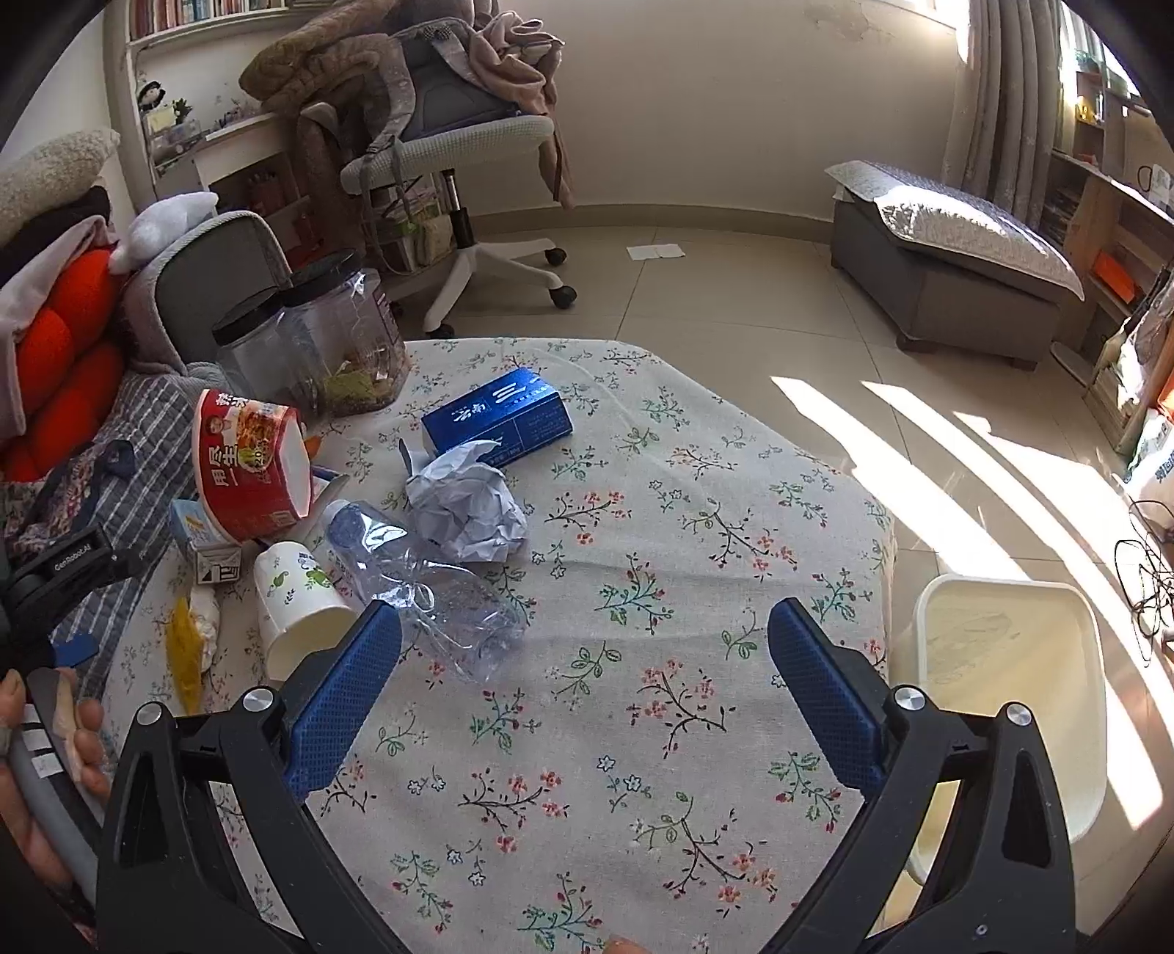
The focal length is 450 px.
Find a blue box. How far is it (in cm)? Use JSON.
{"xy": [519, 412], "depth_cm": 34.0}
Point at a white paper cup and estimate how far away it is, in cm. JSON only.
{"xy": [303, 614], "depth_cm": 22.3}
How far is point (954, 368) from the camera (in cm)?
79.3
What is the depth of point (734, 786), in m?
0.180
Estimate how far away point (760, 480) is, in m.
0.320
